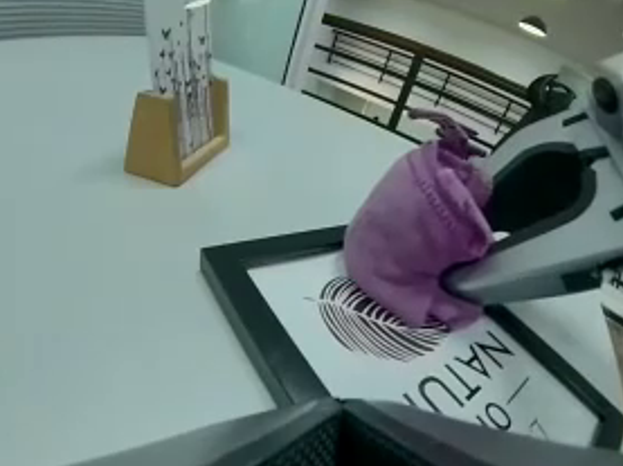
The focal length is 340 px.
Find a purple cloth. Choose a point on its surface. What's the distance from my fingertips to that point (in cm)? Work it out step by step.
Where the fingertips would meet: at (360, 381), depth ~ 11.0 cm
Purple cloth: at (421, 223), depth ~ 15.5 cm
Forward = object depth - fingertip depth = 15.5 - 11.0 = 4.5 cm
Right of the fingertips ~ 3.1 cm
Down from the fingertips ~ -5.4 cm
Straight-line distance = sqrt(forward**2 + right**2 + down**2) = sqrt(4.5**2 + 3.1**2 + (-5.4)**2) = 7.7 cm
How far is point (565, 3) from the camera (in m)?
3.359
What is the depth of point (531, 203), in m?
0.187
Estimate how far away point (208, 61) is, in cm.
25.5
